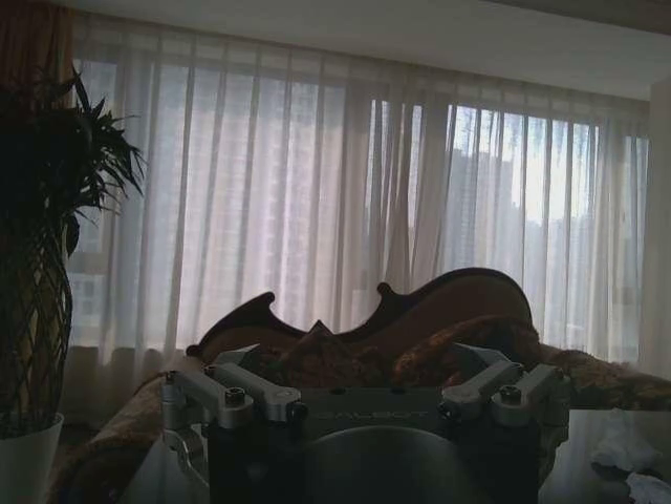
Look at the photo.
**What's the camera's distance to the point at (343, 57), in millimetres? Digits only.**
2552

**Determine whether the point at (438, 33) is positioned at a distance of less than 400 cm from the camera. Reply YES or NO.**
YES

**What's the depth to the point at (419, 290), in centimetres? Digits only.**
204.7

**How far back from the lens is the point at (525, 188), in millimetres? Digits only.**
2797

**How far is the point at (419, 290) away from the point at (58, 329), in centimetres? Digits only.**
161.3

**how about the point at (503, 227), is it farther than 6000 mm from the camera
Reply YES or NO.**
NO

